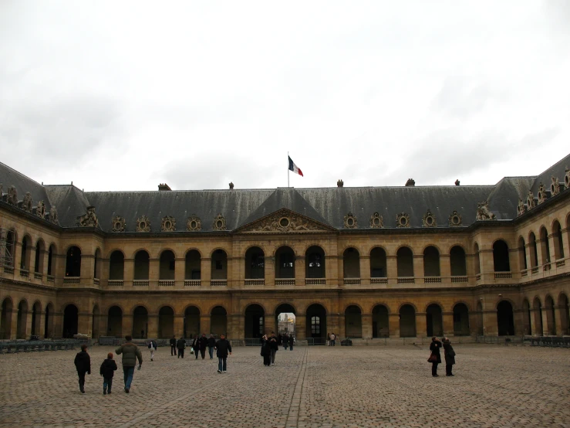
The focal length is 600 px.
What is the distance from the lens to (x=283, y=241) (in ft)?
175

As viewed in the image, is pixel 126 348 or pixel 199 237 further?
pixel 199 237

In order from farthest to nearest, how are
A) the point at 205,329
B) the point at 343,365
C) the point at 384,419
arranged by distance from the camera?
the point at 205,329 > the point at 343,365 > the point at 384,419

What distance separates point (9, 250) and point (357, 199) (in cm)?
3032

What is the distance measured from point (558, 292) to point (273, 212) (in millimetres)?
23744

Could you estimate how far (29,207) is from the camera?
46438 millimetres

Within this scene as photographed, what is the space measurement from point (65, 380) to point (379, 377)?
11.0m

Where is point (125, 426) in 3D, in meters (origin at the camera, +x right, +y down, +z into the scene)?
(-3.15, 4.20, 11.86)

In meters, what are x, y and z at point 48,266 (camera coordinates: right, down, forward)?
(-20.36, 4.49, 51.81)

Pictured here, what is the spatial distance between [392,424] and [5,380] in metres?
14.6

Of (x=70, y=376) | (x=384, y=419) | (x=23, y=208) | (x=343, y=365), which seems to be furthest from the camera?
(x=23, y=208)

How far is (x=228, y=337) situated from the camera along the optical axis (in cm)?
5184

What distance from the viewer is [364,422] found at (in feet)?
39.8

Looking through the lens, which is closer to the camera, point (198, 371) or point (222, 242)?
point (198, 371)

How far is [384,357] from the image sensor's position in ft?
106

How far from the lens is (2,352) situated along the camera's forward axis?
3456cm

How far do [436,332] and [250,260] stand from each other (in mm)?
18019

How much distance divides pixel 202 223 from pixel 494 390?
41.1 metres

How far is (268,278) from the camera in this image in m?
52.8

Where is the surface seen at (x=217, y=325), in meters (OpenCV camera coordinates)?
(-6.26, 10.28, 55.41)

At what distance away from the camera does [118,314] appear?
181 ft

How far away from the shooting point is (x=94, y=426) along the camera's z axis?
11891 mm
